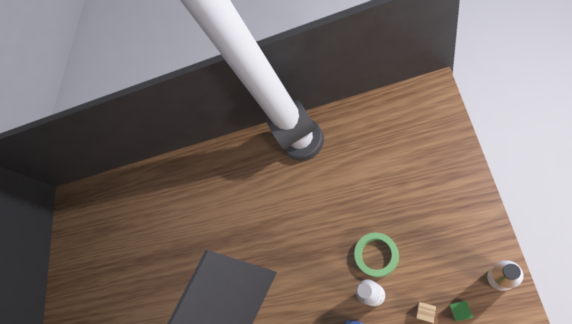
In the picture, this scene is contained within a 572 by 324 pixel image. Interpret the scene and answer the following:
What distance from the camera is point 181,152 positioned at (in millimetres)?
1315

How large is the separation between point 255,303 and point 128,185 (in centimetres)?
66.0

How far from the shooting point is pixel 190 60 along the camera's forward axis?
2518 mm

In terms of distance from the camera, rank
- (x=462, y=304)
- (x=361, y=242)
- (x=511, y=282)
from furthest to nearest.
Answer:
(x=361, y=242) > (x=462, y=304) > (x=511, y=282)

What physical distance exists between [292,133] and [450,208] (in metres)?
0.437

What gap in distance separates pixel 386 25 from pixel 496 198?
1.605 feet

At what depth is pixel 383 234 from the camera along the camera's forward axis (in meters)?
0.995

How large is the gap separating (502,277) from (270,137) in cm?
71.2

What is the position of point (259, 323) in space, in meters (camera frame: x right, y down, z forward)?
(-0.069, 0.420, 1.040)

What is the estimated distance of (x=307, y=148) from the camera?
1134mm

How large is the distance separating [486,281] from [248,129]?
77.0cm

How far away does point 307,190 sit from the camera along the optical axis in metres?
1.127

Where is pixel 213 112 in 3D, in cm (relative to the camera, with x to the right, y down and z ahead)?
(-20.9, -14.3, 115.3)

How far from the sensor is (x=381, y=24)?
0.924 m

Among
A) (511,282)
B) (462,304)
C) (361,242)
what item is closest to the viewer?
(511,282)

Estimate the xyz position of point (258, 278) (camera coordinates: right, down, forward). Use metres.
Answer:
(-0.063, 0.260, 0.895)

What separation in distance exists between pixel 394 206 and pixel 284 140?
33.2 cm

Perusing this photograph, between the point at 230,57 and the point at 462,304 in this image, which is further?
the point at 462,304

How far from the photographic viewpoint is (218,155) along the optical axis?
126.5 cm

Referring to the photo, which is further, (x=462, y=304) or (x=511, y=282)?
(x=462, y=304)

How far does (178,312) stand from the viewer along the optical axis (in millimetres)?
661

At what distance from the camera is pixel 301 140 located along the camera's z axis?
43.13 inches

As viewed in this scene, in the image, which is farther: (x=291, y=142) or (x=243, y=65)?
(x=291, y=142)
